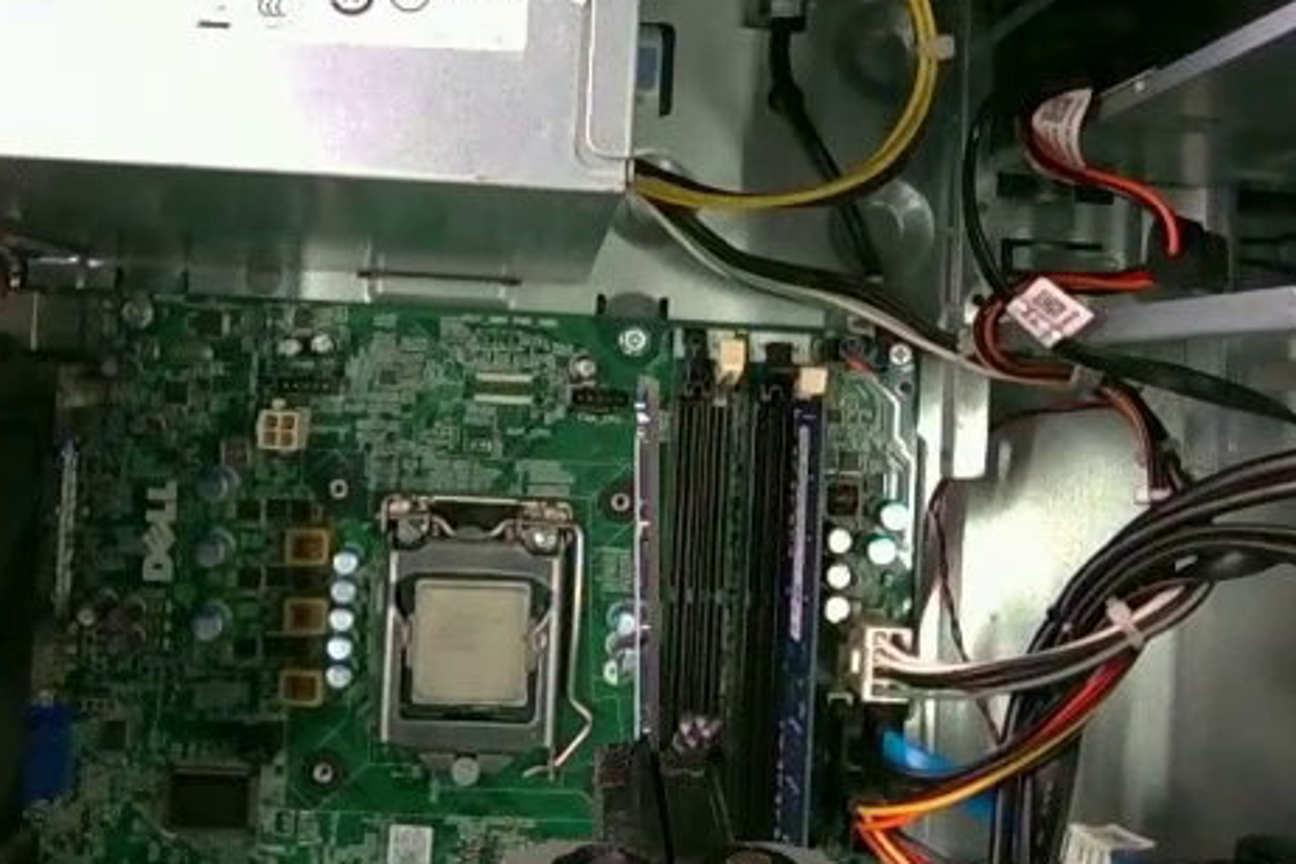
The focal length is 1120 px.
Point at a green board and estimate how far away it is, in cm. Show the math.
Pixel: (228, 775)
Endpoints: (58, 611), (624, 643)
Size in the image = √((624 − 58)² + (643 − 611)²) = 567 px
Real size ≈ 15.0 cm
Depth = focal length × real size / size in the image = 1120 × 15.0 / 567 = 29.6 cm
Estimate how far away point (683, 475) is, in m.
0.296
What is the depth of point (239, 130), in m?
0.157
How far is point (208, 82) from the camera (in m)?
0.157
